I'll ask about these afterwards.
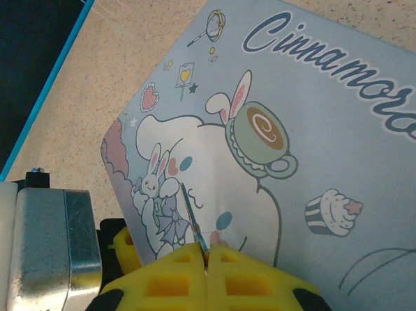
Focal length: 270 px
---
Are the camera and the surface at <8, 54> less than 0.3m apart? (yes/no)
no
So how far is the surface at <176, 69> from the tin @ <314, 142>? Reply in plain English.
The direct distance between the surface at <176, 69> and the tin @ <314, 142> works out to 0.092m.
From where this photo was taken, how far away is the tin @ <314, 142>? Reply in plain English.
The tin @ <314, 142> appears at a camera distance of 0.092m.
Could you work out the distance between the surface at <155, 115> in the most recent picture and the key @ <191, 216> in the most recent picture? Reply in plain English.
The Euclidean distance from the surface at <155, 115> in the most recent picture to the key @ <191, 216> in the most recent picture measures 0.065m.
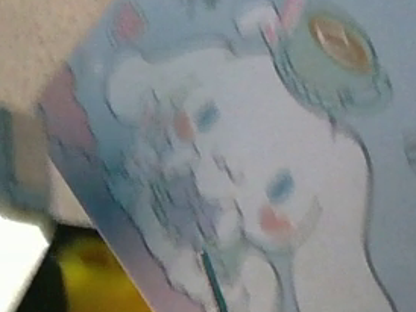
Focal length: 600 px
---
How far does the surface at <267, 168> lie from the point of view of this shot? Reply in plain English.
The surface at <267, 168> sits 0.157m from the camera.
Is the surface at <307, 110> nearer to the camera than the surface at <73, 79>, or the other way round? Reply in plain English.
In this photo, of the surface at <73, 79> and the surface at <307, 110>, the one closer to the camera is the surface at <307, 110>.
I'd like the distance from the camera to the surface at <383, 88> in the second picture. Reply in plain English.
The distance between the camera and the surface at <383, 88> in the second picture comes out to 0.142m.
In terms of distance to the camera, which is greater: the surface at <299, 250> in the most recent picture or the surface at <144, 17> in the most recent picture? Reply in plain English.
Of the two, the surface at <299, 250> in the most recent picture and the surface at <144, 17> in the most recent picture, the farther is the surface at <144, 17> in the most recent picture.
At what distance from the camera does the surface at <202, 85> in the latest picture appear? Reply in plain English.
The surface at <202, 85> in the latest picture has a depth from the camera of 0.181m.
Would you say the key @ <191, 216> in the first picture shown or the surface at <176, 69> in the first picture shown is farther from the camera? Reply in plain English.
Of the key @ <191, 216> in the first picture shown and the surface at <176, 69> in the first picture shown, the more distant from the viewpoint is the surface at <176, 69> in the first picture shown.
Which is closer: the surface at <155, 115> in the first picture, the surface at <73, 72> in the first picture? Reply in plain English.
Of the surface at <155, 115> in the first picture and the surface at <73, 72> in the first picture, the camera is closer to the surface at <155, 115> in the first picture.
